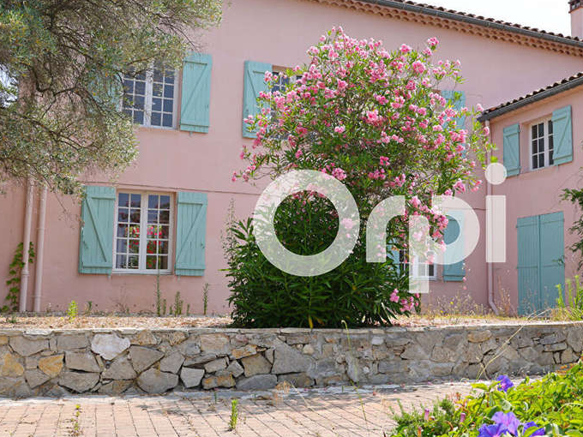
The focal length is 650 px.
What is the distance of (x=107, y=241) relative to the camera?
37.2 feet

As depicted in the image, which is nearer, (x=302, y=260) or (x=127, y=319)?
(x=302, y=260)

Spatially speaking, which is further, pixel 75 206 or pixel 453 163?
pixel 75 206

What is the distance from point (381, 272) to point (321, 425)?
2.80 m

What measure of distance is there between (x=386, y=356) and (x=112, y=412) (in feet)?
9.07

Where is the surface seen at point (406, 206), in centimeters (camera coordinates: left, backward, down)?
(-134, -740, -14)

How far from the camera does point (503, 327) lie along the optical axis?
7137 millimetres

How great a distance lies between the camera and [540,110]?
41.3 ft

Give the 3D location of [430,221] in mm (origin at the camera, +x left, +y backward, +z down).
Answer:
(-1665, -7594, 35)

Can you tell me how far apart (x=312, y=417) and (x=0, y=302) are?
779cm

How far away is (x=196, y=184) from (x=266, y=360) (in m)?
5.97

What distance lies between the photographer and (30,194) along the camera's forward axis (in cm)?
1116

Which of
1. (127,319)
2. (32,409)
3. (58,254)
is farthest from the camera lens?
(58,254)

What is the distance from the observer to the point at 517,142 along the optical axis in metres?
13.1

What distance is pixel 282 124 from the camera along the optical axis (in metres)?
7.87

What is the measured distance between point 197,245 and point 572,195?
21.6 ft

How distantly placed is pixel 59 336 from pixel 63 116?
4.21 metres

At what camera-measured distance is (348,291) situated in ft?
23.0

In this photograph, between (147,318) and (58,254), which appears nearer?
(147,318)

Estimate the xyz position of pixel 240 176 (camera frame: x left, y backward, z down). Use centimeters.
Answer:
(61, -823, -52)

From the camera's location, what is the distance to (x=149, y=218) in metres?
11.9

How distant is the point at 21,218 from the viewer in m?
11.3

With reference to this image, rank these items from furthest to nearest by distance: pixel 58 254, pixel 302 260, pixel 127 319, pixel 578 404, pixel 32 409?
pixel 58 254
pixel 127 319
pixel 302 260
pixel 32 409
pixel 578 404
